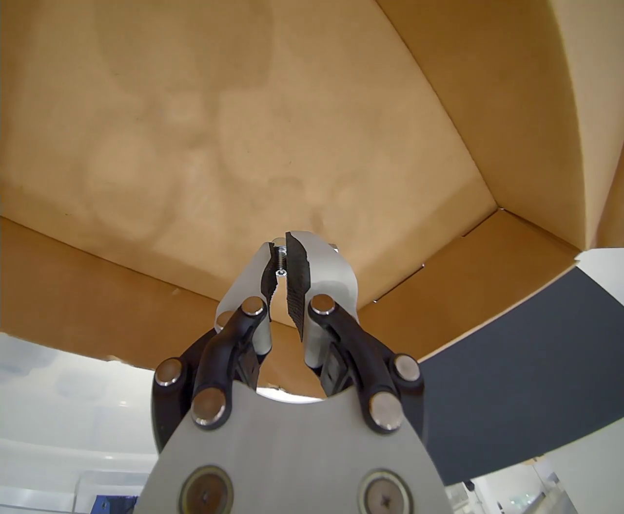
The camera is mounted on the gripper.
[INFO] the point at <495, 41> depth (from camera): 0.068 m
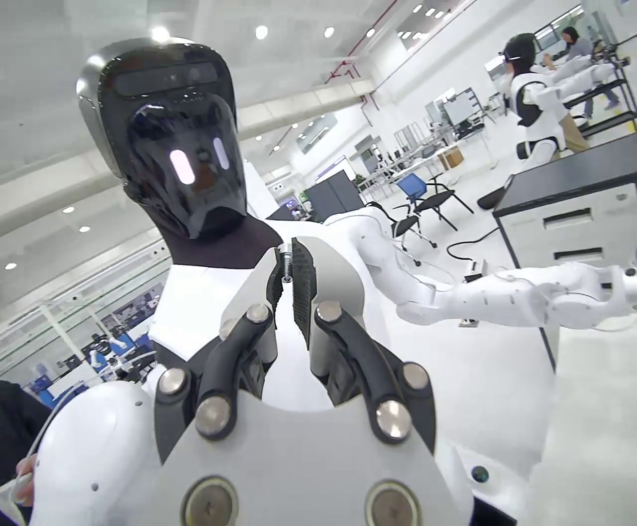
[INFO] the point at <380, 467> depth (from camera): 0.049 m
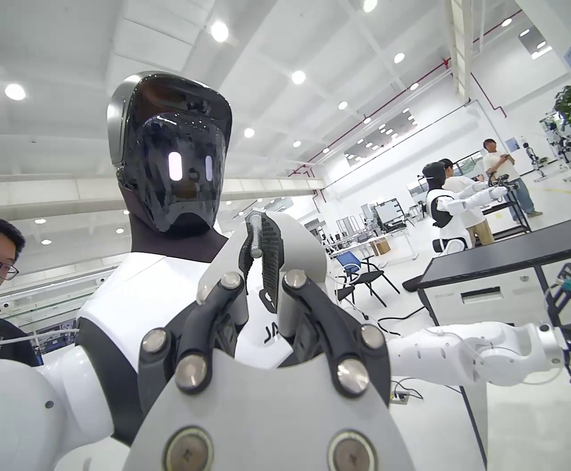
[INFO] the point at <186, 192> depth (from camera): 0.304 m
